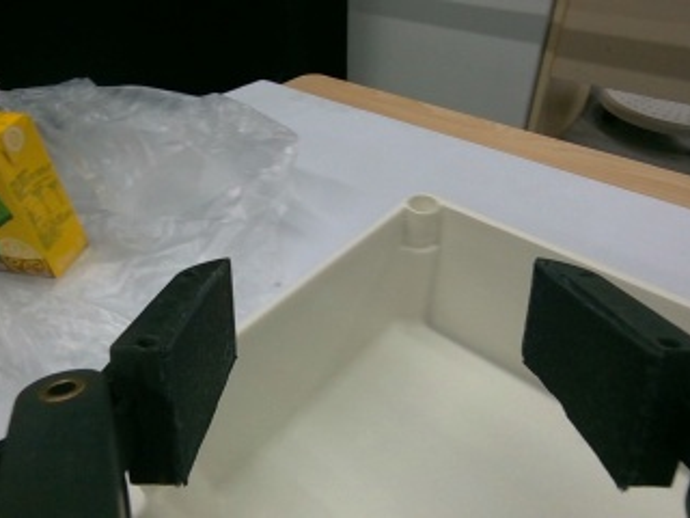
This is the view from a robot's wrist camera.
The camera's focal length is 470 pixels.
Between pixel (678, 409) and the carton at pixel (14, 203), the lens is nearest to pixel (678, 409).
Measured from the camera, pixel (505, 493) is 21.0 cm away.
Between pixel (553, 357) and pixel (520, 70), the one closer to the camera is pixel (553, 357).
In the real scene, the carton at pixel (14, 203) and pixel (678, 409) are separated by 34.1 cm, point to point.
In this image, the depth of pixel (430, 484) is roughly 21.3 cm.
